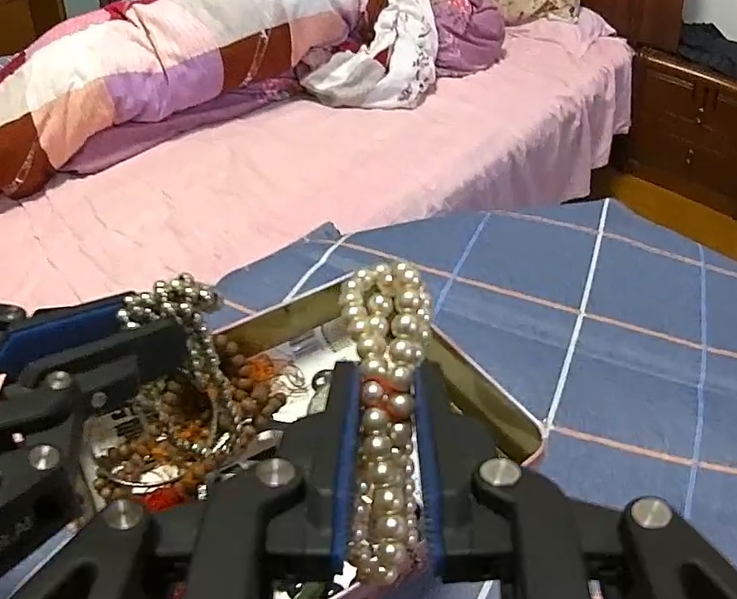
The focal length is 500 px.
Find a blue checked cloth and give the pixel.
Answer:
(681, 371)

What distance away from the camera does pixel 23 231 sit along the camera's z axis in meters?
0.668

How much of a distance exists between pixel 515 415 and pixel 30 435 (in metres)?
0.190

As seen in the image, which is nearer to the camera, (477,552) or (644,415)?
(477,552)

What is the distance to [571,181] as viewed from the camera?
110.0 centimetres

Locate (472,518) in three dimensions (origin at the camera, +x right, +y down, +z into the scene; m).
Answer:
(0.016, 0.035, 0.072)

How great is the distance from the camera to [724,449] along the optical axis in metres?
0.220

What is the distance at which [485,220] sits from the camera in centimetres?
37.6

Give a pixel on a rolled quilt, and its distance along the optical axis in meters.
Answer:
(168, 77), 0.786 meters

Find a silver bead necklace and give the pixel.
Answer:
(176, 306)

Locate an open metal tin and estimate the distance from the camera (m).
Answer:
(498,404), 0.227 m

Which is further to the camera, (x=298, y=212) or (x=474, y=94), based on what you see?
(x=474, y=94)

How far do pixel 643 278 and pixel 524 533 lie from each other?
1.020 ft

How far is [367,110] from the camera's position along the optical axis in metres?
0.917

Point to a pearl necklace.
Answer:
(388, 428)

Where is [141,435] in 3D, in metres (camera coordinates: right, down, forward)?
(-0.114, 0.071, 0.229)

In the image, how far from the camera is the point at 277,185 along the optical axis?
0.715 m

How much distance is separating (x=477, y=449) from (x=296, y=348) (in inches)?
8.30

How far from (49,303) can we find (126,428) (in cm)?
41.5

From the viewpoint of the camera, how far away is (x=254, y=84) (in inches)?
35.94

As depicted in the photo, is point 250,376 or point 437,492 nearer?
point 437,492

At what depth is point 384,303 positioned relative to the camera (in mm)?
132
